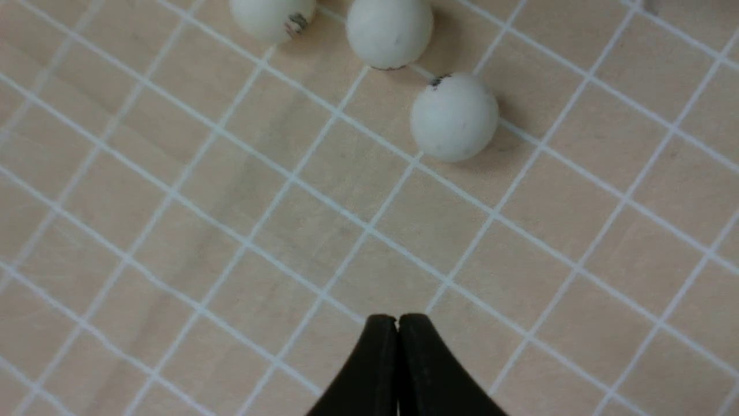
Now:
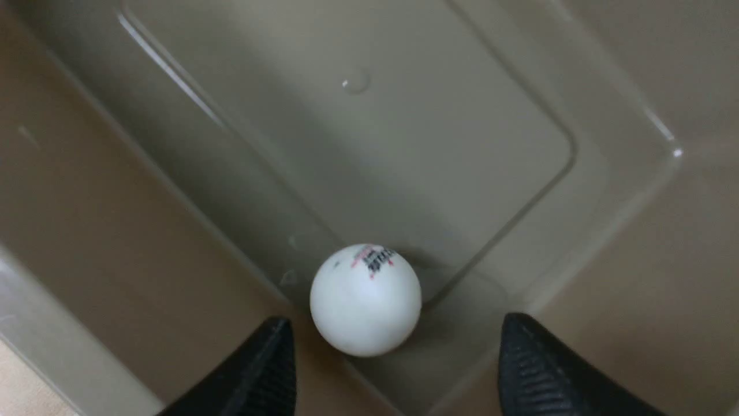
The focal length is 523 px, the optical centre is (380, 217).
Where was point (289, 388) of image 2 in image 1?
on the gripper
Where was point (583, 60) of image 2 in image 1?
out of view
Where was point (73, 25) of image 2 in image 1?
out of view
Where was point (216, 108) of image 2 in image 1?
out of view
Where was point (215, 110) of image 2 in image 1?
out of view
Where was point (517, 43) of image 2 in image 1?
out of view
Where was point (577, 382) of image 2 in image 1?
on the gripper
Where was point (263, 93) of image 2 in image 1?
out of view
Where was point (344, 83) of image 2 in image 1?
out of view
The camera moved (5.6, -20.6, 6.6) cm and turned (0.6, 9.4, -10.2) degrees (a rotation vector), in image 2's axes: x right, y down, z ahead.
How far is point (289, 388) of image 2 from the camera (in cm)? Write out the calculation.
Match in image 1: it moves with the camera, so can't triangulate
Estimated depth ≈ 10.8 cm
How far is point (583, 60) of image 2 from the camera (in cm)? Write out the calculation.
Match in image 1: out of view, so can't triangulate
Estimated depth ≈ 21.4 cm
